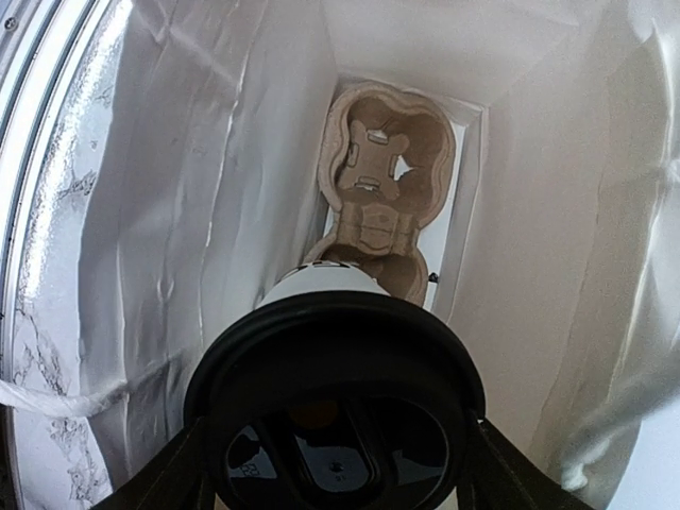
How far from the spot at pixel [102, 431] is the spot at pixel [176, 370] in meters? 0.101 m
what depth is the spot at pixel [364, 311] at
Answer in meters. 0.086 m
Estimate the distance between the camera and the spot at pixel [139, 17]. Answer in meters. 0.213 m
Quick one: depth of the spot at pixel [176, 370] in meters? 0.284 m
